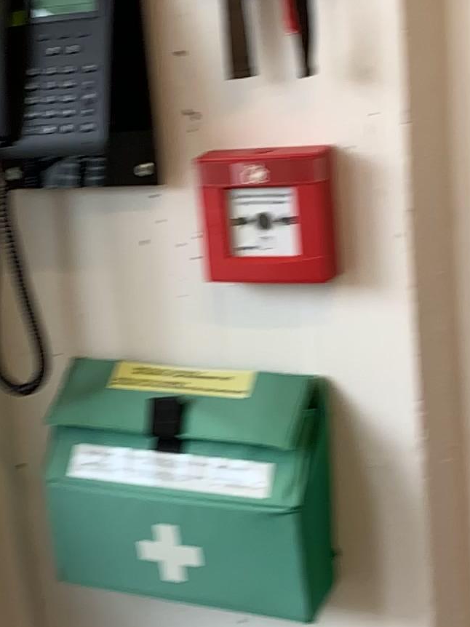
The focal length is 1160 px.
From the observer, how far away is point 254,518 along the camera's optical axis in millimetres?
1214

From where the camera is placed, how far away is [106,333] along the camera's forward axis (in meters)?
1.32

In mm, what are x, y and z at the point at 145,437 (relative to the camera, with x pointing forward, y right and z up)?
(1252, -98, -133)

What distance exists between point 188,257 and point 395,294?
0.74ft

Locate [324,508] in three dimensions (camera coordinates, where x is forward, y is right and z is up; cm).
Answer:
(126, 10, -21)

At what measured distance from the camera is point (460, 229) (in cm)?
118

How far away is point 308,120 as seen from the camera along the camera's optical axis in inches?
45.6

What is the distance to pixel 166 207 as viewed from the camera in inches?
49.2

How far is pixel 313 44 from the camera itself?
44.7 inches

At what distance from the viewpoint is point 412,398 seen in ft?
3.96

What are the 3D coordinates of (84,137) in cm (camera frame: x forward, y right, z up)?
(116, -15, 18)

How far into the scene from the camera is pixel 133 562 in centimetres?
130

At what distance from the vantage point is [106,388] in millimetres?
1282
